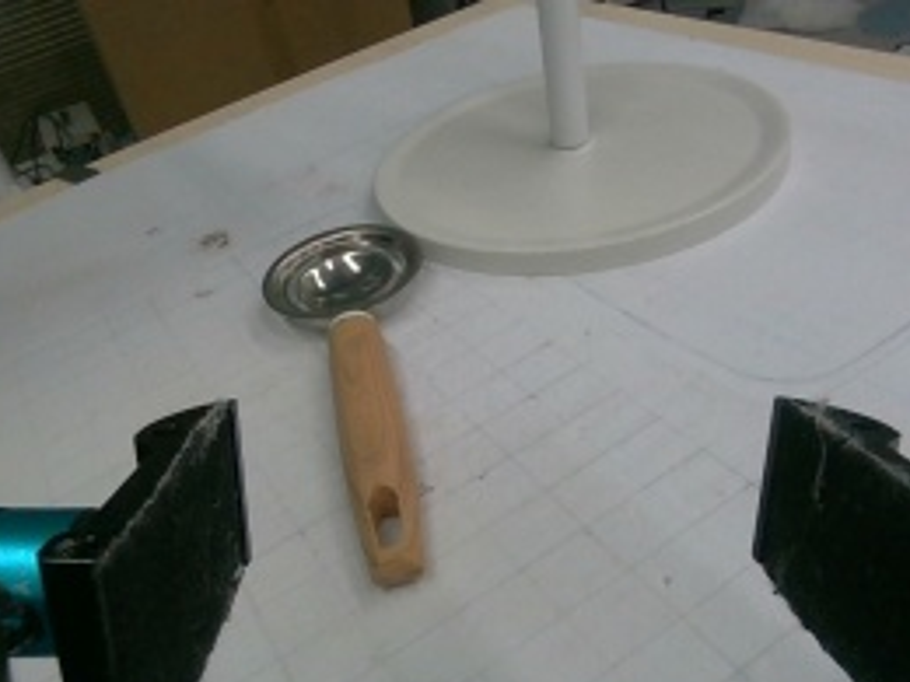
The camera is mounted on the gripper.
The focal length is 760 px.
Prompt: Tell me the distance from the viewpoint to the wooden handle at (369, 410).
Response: ~0.259 meters

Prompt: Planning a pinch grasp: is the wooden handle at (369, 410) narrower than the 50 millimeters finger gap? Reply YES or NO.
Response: YES

